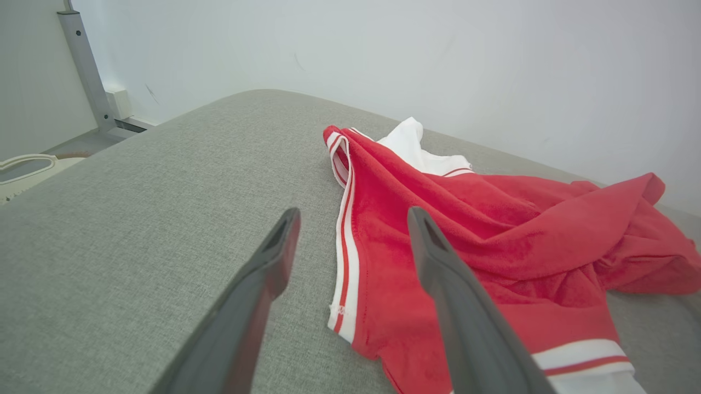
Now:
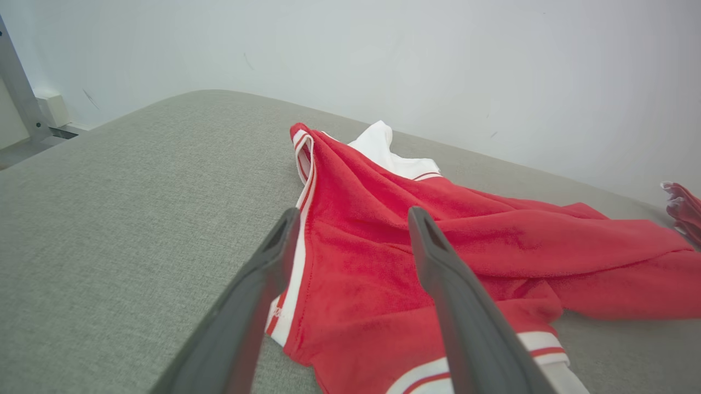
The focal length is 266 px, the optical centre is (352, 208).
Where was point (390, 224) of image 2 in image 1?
[453, 229]
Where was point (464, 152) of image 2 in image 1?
[517, 159]
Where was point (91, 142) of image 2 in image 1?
[164, 135]
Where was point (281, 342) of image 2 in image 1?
[349, 338]
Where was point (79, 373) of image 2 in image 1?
[166, 349]
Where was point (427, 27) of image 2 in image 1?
[483, 28]
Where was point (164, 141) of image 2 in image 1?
[230, 137]
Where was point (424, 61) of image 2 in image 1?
[476, 64]
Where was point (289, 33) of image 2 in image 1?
[342, 34]
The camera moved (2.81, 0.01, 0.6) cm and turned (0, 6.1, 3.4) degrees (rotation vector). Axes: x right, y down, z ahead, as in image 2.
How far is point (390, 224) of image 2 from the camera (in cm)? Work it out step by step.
Match in image 1: (453, 229)
Lens distortion: small
With the camera's turn undone = (453, 229) rotated by (0, -6.1, -3.4) degrees = (423, 223)
Parallax in x = 423 - 390 = 33 px
Pixels from centre = 423 - 352 = 71 px
Depth = (focal length * move right - pixels from centre * move ahead) / parallax = (266 * 2.81 - 71 * 0.6) / 33 = (747.46 - 42.6) / 33 = 704.86 / 33 = 21.4 cm
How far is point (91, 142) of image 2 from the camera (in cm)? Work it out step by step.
Match in image 1: (164, 135)
Lens distortion: too large to triangulate
Estimated depth ≈ 27.4 cm
